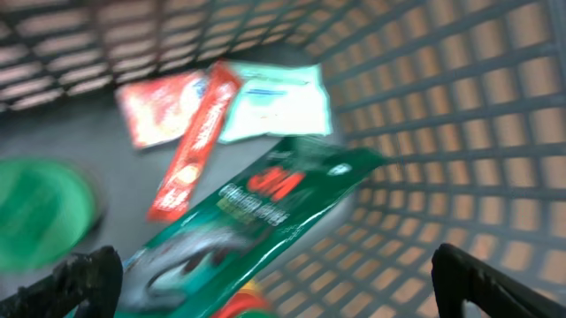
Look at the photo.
Prompt: lateral delta fingertips to the plastic basket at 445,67
Response: 5.2 inches right, more or less.

Prompt: Tell me how much farther the gripper must advance to line up with the plastic basket.
Response: About 6.7 inches.

Prompt: how far to the green-lidded jar at 49,211 from the fingertips
Response: It's 6.2 inches.

Prompt: Measure the gap from the fingertips to the pale green pack.
Response: 8.9 inches, roughly.

